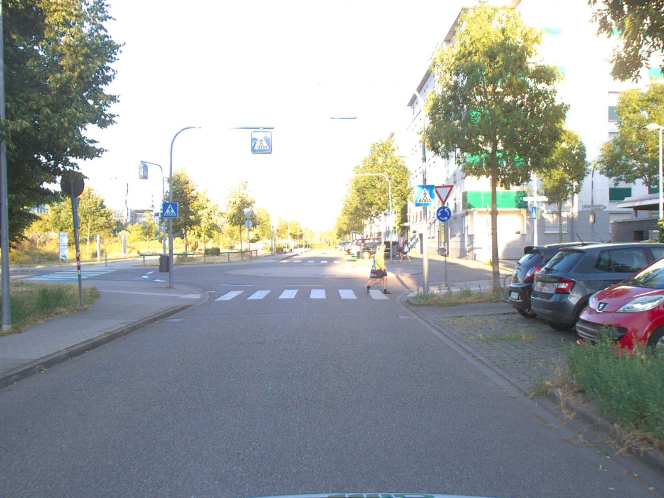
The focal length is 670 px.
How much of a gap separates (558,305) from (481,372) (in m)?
2.94

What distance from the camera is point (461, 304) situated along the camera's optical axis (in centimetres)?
1727

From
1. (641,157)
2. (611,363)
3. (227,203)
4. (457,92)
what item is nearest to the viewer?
(611,363)

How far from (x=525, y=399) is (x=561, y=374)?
48cm

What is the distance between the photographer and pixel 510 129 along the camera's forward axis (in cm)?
1680

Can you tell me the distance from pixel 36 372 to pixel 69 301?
8.03m

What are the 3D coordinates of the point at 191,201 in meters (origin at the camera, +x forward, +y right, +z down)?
(48.36, -10.11, -3.26)

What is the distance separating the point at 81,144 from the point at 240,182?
1741 inches

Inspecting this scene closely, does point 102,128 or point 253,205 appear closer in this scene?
point 102,128

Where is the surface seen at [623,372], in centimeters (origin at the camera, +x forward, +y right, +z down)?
(557, 244, 99)

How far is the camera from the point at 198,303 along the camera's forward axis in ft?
65.6

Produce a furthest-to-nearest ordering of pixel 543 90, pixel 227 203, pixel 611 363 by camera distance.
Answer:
pixel 227 203
pixel 543 90
pixel 611 363

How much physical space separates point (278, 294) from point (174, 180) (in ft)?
91.4

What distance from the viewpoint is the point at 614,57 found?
7.08m

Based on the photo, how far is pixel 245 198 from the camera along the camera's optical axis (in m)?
57.6

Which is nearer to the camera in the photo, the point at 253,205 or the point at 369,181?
the point at 369,181

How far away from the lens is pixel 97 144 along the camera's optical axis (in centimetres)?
1484

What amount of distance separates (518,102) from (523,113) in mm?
1160

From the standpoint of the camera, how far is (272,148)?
2647cm

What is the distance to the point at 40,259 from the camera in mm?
49559

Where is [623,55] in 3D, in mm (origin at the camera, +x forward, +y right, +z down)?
(6834, 2998, -1902)

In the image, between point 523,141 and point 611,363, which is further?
point 523,141

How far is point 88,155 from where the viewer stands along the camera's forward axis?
577 inches
